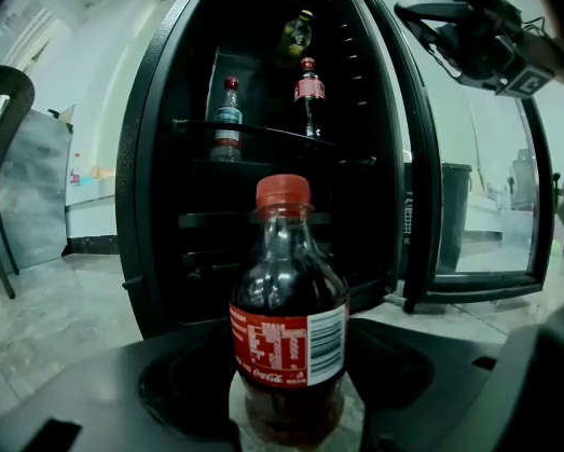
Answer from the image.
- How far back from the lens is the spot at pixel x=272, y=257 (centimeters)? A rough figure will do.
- It's roughly 7 centimeters from the lens.
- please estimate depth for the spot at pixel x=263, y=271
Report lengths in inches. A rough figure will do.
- It's roughly 3 inches from the lens.
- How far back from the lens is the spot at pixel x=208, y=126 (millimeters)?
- The spot at pixel x=208, y=126 sits about 162 millimeters away.
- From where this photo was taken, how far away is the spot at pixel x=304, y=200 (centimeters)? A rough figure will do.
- The depth is 8 centimeters.
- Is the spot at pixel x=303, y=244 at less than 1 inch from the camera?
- No
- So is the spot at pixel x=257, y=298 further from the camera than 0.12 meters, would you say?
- No
